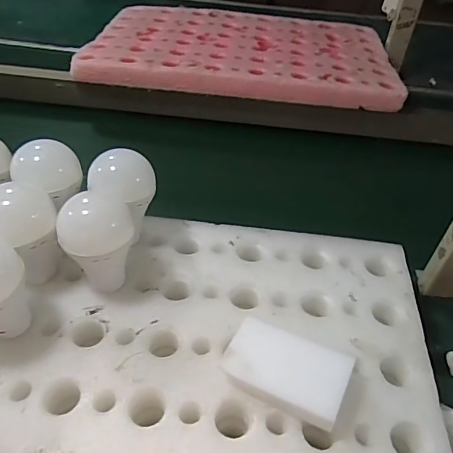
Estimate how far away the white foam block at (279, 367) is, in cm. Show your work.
Endpoints: (225, 349), (343, 397)
Real size: about 10.5 cm
Size in the image = sqrt((343 - 225)^2 + (397 - 349)^2) = 127 px
Focal length: about 440 px
Depth = focal length * real size / size in the image = 440 * 10.5 / 127 = 36.4 cm
